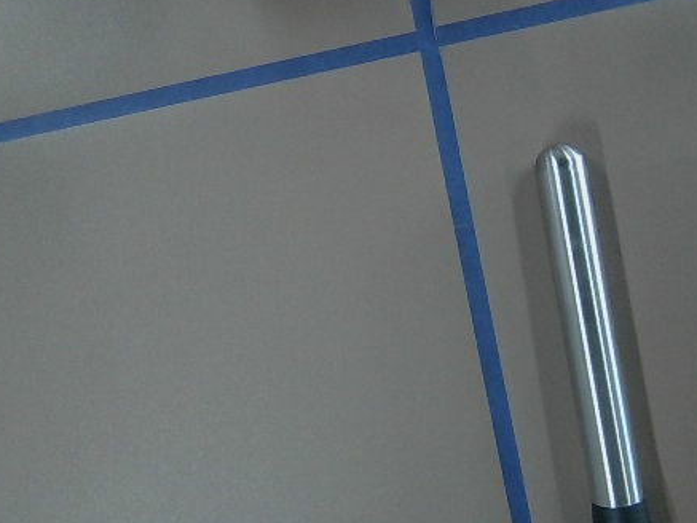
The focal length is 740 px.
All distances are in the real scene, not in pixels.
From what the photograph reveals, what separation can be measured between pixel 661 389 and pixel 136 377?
0.265 metres

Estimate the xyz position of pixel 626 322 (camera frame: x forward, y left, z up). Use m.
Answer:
(0.358, -0.136, -0.030)

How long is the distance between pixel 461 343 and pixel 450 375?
0.017m

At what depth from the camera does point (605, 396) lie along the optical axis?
0.347 metres

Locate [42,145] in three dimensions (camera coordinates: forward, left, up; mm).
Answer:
(386, 156, 59)

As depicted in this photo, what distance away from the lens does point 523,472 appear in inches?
14.55

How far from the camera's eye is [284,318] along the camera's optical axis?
0.378m

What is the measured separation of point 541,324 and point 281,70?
0.180 metres

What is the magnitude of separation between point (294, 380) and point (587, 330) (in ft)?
0.484

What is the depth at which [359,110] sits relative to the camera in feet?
1.202

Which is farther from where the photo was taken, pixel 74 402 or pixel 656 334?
pixel 74 402

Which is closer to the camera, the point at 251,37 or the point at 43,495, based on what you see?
the point at 251,37

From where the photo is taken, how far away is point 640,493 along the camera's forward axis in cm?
34.5

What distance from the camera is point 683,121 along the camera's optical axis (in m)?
0.348

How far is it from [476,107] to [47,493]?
0.299 meters

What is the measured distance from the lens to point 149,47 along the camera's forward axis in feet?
1.234

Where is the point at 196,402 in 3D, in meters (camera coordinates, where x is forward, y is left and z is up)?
(0.387, 0.078, -0.073)

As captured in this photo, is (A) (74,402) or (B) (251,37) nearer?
(B) (251,37)

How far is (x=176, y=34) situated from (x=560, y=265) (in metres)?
0.221

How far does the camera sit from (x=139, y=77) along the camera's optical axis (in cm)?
37.8

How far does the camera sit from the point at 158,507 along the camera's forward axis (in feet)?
1.291
